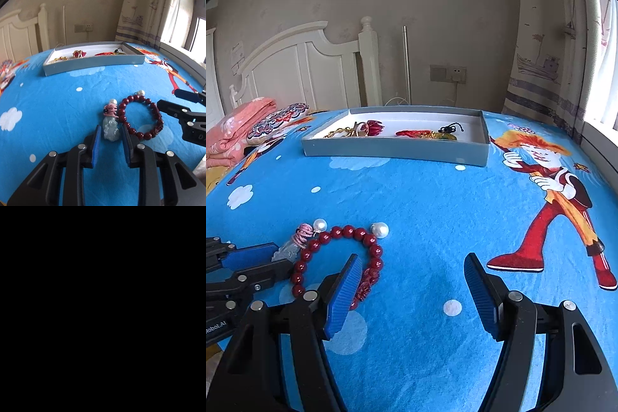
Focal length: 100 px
Estimate depth: the bed at pixel <48, 103>.
Answer: That's 16.4 cm.
Range to the white pearl at pixel <113, 101>?
Answer: Approximately 15.5 cm.
What's the depth to the point at <59, 108>?
Answer: It's 15.7 cm away.
Tell me how far it is between the bed at pixel <48, 103> and the white pearl at pixel <113, 101>.
Answer: Close to 12.0 cm.
The point at <57, 35> closer than the point at <184, 145>? Write 1 for yes and 0 for no.
Answer: 0
